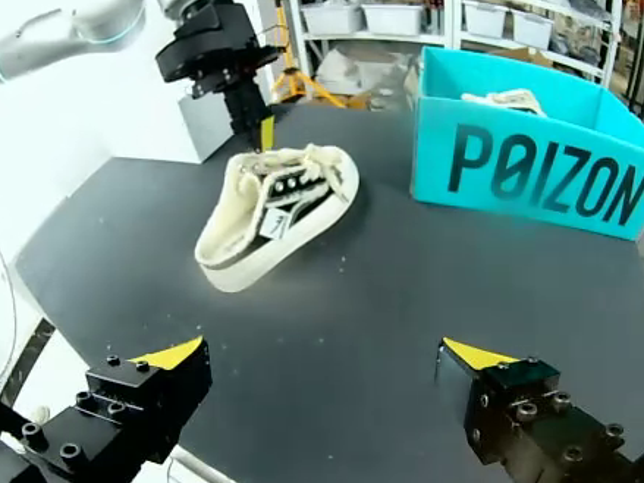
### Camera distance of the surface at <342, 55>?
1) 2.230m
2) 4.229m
1

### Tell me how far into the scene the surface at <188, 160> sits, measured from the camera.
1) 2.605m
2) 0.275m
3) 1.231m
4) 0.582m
4

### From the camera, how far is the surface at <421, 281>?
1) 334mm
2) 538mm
1

